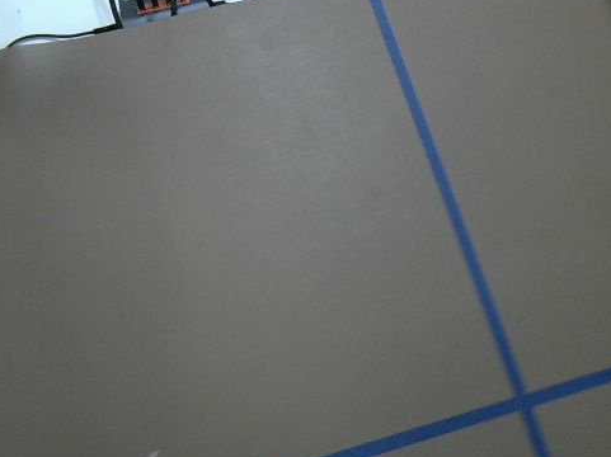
### What's the depth of the point at (353, 389) in this frame?
Estimated at 44.0cm.

### Is the point at (174, 122) or is the point at (57, 424) the farther one from the camera?
The farther one is the point at (174, 122).

### Could you tell me how far apart the point at (97, 348) and the point at (87, 158) really are?
They're about 16.0cm apart.

### Measure how far the point at (353, 389) and the point at (228, 98) are from each other.
The distance is about 26.5cm.

### If I drew a straight line from the point at (174, 122) to the point at (328, 150), how long would it be?
About 13.4cm.

